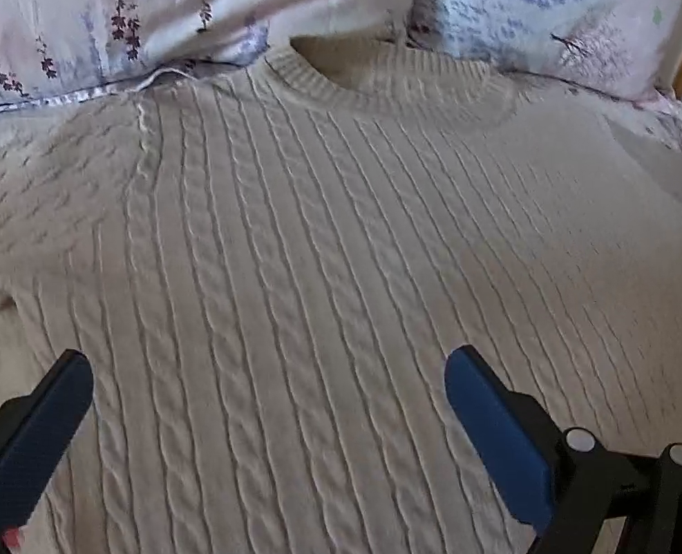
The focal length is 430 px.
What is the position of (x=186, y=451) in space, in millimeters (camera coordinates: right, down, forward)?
(-55, 67, 143)

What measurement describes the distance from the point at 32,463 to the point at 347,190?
210 millimetres

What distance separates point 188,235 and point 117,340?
0.067 m

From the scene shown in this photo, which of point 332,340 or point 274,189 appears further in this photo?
point 274,189

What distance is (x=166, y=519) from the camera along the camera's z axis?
127 millimetres

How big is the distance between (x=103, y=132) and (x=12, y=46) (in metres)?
0.100

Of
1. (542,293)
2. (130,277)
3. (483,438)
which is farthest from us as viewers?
(542,293)

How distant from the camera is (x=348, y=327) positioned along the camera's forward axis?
19.0 cm

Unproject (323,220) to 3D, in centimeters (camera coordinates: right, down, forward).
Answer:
(-0.9, -3.0, 22.3)

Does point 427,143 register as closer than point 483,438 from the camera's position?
No

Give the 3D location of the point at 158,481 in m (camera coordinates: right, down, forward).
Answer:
(-0.063, 0.077, 0.134)

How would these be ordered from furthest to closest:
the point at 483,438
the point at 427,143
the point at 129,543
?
1. the point at 427,143
2. the point at 129,543
3. the point at 483,438

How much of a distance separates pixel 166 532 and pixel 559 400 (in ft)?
0.589

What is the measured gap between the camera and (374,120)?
0.940 ft

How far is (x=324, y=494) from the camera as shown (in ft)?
0.477

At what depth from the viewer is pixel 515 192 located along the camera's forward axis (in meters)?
0.268

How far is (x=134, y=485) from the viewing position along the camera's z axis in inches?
5.14

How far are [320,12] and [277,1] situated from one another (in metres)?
0.033

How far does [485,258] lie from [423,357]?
0.076 meters

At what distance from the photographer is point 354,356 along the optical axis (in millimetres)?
183

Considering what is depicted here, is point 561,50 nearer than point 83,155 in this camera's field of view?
No

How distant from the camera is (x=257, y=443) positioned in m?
0.152

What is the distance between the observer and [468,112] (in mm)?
317
